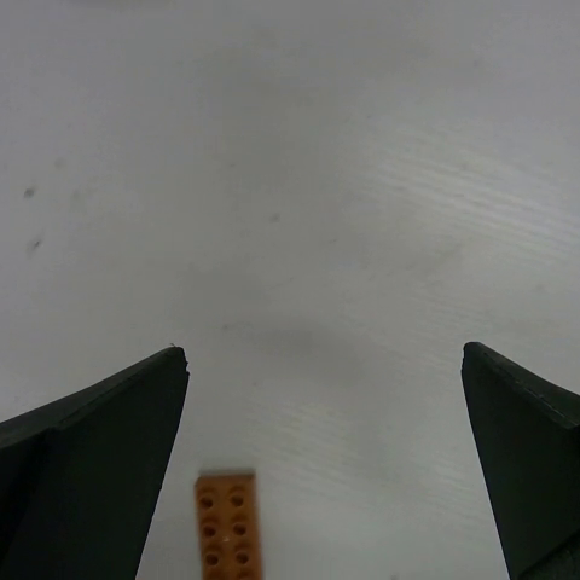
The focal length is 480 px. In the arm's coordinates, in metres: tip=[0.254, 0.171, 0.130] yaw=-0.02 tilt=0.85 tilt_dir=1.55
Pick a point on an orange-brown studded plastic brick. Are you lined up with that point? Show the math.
Orange-brown studded plastic brick: pixel (230, 540)
Going straight down, the gripper lands at: (330, 325)
Gap right in the image ≈ -0.057 m
Gap up in the image ≈ -0.117 m
Image right, in the arm's axes = (cos(yaw), sin(yaw)) = (cos(-0.02), sin(-0.02)) = (1.000, -0.020)
Image up, in the arm's axes = (-sin(yaw), cos(yaw)) = (0.020, 1.000)
Move = gap right × image right + gap up × image up = -0.057 × (1.000, -0.020) + (-0.117) × (0.020, 1.000) = (-0.059, -0.116) m
Target = tip + move = (0.254, 0.171) + (-0.059, -0.116) = (0.195, 0.055) m
Distance to move = √((-0.059)² + (-0.116)²) = 0.130 m
Lined up (within 0.02 m)? 0.130 ≥ 0.02, so no
